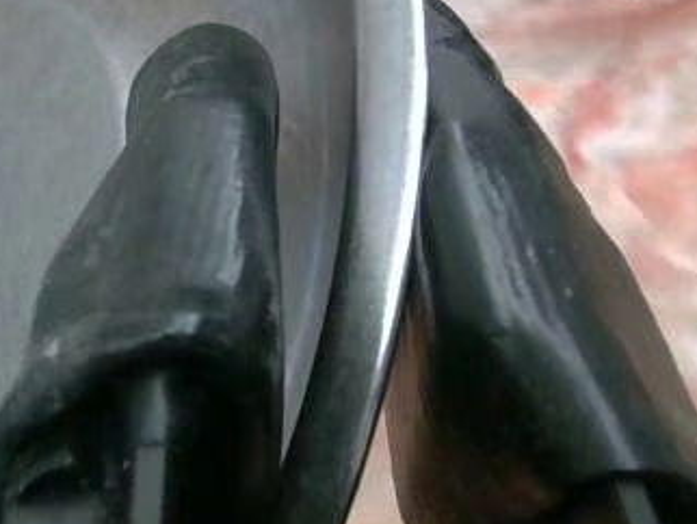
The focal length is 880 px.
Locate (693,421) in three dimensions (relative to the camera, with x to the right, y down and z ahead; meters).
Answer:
(0.028, 0.013, 0.073)

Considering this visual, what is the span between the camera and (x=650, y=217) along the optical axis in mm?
371

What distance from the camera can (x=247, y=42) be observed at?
3.30 inches

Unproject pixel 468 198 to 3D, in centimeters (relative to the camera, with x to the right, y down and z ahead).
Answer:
(0.9, -0.5, 6.3)

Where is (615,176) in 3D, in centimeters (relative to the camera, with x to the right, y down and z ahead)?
(12.5, -4.1, 41.1)

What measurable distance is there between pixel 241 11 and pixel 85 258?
5.8 cm

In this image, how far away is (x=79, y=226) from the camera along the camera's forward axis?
0.219 ft

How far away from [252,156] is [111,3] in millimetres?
77

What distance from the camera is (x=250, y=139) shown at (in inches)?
2.67

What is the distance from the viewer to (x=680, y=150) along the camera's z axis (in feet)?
1.340

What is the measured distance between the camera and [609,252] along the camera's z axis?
6.8 cm

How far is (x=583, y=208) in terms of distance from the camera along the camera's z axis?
69 millimetres

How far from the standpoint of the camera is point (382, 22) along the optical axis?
6.8 centimetres

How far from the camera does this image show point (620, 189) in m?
0.399

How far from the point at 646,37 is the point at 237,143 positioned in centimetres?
53.8
